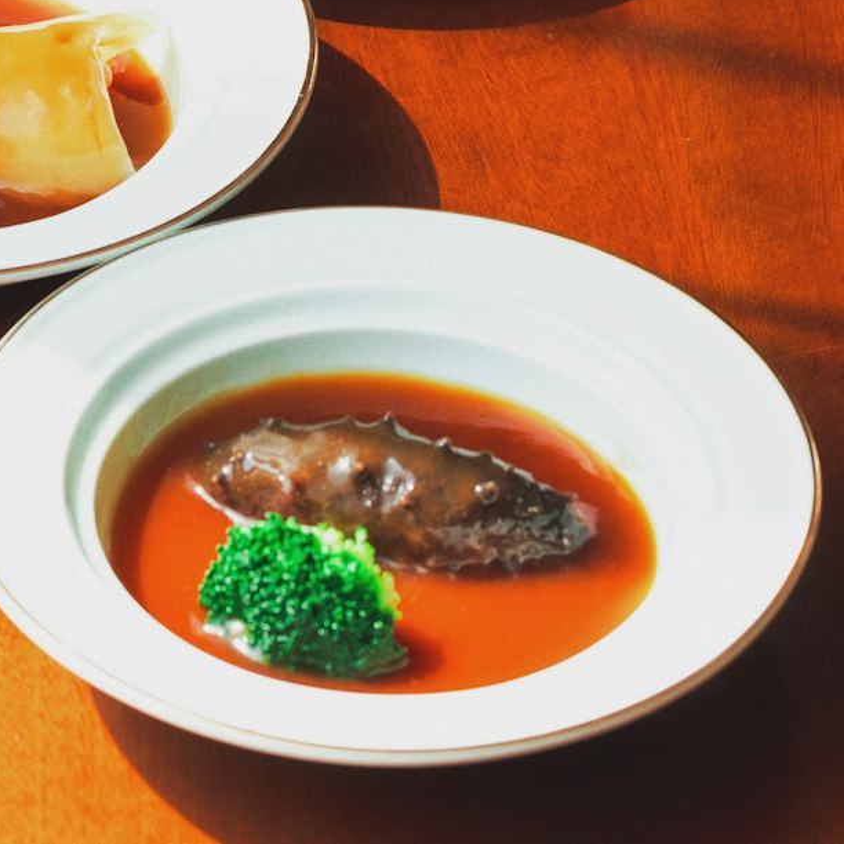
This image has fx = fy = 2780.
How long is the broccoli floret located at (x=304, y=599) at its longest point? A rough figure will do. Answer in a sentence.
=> A ruler laid along the broccoli floret located at (x=304, y=599) would read about 2 inches.
